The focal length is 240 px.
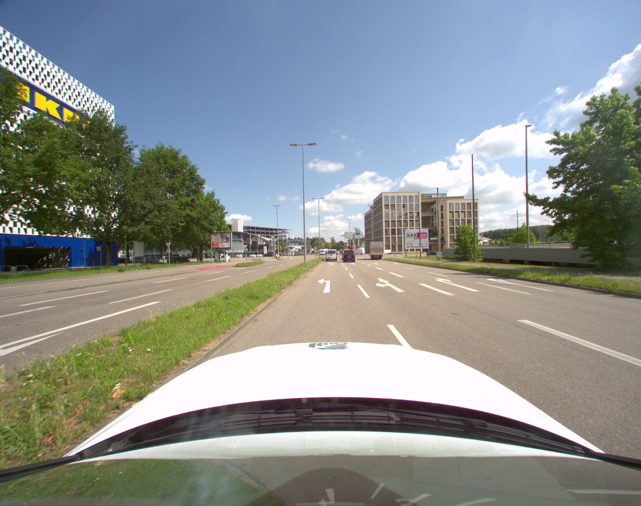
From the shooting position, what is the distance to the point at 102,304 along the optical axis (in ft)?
26.1

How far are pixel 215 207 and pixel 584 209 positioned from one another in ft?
173

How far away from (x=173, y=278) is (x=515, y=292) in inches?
816

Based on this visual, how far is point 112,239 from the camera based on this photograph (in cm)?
2800

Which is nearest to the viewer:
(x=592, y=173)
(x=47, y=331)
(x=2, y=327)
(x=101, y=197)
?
(x=47, y=331)

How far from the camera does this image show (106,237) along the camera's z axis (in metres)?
26.8

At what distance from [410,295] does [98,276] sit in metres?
25.2

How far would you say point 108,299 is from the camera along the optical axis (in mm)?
9101

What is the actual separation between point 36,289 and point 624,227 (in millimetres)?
31862

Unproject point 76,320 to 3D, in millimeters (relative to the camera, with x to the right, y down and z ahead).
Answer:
(-5937, 1631, 5729)

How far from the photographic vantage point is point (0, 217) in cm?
1880

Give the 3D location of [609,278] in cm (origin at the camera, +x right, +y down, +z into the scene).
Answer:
(1143, 108, 964)

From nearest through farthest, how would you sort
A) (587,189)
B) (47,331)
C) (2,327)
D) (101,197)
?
1. (47,331)
2. (2,327)
3. (587,189)
4. (101,197)

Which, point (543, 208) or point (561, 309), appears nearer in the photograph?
point (561, 309)

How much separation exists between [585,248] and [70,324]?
2286 cm

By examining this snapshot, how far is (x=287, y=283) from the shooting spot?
10487 mm

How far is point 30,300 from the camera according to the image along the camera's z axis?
10015 mm

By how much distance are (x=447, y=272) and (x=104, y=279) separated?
25219mm

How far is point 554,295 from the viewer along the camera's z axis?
802cm

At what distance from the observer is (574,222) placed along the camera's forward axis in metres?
14.8

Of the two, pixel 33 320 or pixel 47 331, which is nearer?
pixel 47 331

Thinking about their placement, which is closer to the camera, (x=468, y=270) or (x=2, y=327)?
(x=2, y=327)

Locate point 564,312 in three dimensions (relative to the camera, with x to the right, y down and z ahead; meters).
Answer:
(5.87, 1.46, 5.88)
